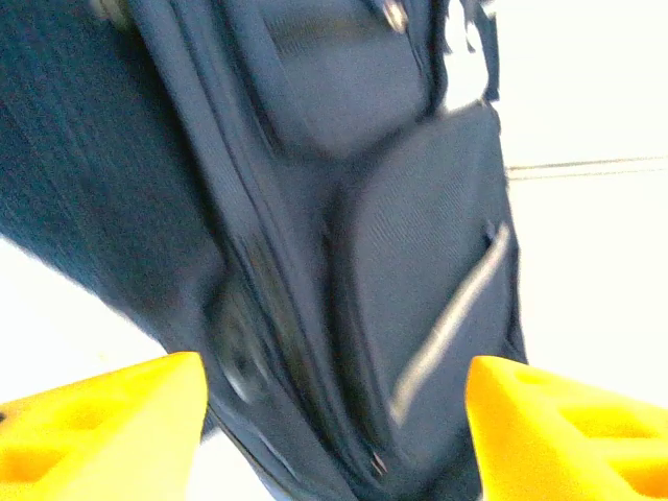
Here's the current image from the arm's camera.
> Is the spot at (570,70) set back farther from the camera than the spot at (60,355)? Reply YES or NO.
YES
> What's the 3D distance the spot at (572,200) to the spot at (378,234) in mm?
About 677 mm.
> So how far is the spot at (570,70) from the spot at (365,154) in mm?
They're about 497 mm apart.
> How far is the spot at (572,200) from me, looking through this camera in mm?
712 mm from the camera.
